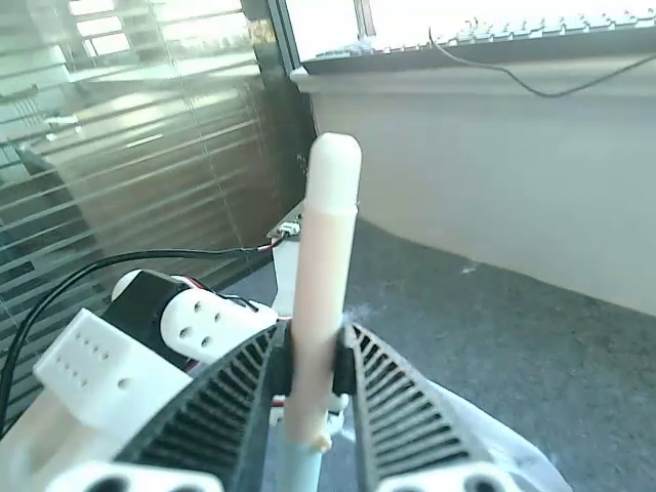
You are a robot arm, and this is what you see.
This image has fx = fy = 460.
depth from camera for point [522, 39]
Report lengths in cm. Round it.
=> From the lens, point [522, 39] is about 43 cm away.
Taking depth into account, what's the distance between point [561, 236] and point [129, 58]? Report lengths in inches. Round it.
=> Measured in 3D, the distance from point [561, 236] to point [129, 58] is 24 in.
